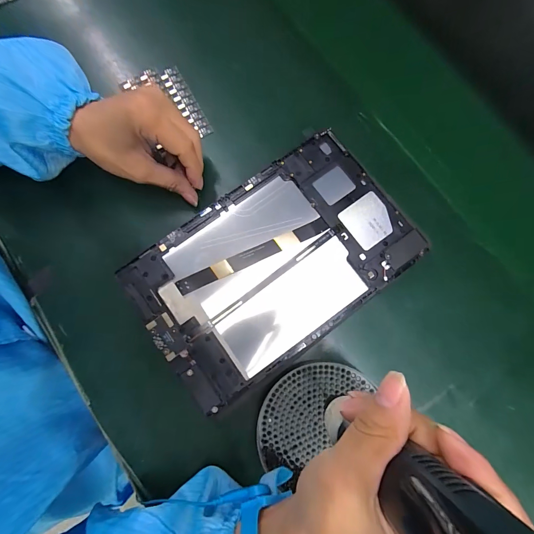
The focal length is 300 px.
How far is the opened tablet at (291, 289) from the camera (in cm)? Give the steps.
Opposite edges: (157, 348), (381, 190)
Real size ≈ 24.5 cm
Size in pixels = √((381 - 157)² + (348 - 190)²) = 274 px
Depth = focal length · real size / size in pixels = 300 · 24.5 / 274 = 26.8 cm
